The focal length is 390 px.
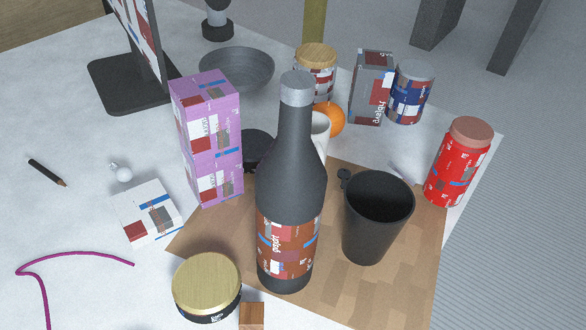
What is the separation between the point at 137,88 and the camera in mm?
798

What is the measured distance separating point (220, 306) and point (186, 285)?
50 millimetres

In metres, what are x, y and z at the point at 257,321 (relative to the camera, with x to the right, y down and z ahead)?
(-0.041, 0.182, 0.451)

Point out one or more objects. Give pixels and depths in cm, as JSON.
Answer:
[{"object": "key", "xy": [343, 176], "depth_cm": 66.0}, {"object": "cup", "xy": [377, 205], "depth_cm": 54.9}, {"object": "monitor", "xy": [128, 78], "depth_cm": 82.3}, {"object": "block", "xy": [251, 315], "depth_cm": 45.6}]

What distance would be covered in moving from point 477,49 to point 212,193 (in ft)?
7.821

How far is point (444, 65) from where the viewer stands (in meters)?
2.280

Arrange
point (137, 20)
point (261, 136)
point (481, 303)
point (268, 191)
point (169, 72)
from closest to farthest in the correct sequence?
point (268, 191)
point (137, 20)
point (261, 136)
point (169, 72)
point (481, 303)

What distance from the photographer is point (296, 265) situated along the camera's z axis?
46.0 cm

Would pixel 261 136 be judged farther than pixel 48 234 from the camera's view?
Yes

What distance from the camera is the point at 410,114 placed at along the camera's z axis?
2.459 feet

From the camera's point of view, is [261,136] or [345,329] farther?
[261,136]

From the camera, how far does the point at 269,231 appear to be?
16.48 inches

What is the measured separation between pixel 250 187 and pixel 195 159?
0.442 ft

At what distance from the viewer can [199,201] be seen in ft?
1.948

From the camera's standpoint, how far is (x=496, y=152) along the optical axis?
5.734 ft

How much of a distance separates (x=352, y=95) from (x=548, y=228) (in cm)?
116.7

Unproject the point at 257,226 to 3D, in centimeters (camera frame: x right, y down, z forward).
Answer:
(-4.0, 6.9, 44.0)

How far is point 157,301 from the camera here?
492mm
